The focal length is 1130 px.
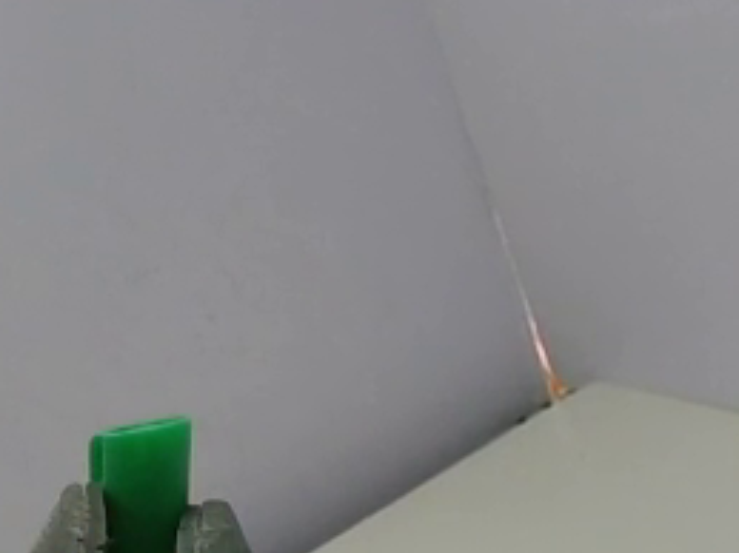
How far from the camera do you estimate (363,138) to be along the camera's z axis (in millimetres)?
926

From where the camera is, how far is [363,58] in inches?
36.21

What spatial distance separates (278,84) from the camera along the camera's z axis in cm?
88.1

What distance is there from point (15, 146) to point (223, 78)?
169 millimetres

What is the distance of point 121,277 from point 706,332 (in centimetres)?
43.3

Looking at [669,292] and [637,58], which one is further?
[669,292]

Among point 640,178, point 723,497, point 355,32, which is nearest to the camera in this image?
point 723,497

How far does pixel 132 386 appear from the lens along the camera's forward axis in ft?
2.73

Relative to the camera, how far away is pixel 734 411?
0.88 metres

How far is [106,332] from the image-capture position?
0.82 meters

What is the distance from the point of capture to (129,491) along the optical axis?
0.444ft

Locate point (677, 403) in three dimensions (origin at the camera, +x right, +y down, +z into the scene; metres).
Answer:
(0.238, 0.101, 0.915)

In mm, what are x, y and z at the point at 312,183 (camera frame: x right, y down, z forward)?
(-47, -72, 904)

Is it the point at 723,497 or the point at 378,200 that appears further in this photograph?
the point at 378,200

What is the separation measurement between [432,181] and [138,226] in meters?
0.26

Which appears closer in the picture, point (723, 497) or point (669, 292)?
point (723, 497)

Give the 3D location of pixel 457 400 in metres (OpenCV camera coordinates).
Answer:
(0.075, 0.110, 0.998)

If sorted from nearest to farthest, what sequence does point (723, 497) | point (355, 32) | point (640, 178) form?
point (723, 497)
point (640, 178)
point (355, 32)

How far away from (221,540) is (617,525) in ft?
2.29

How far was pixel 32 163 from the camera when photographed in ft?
2.56

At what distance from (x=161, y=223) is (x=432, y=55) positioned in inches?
10.78

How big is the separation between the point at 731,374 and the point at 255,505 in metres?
0.37

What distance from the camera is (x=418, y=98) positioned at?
950mm
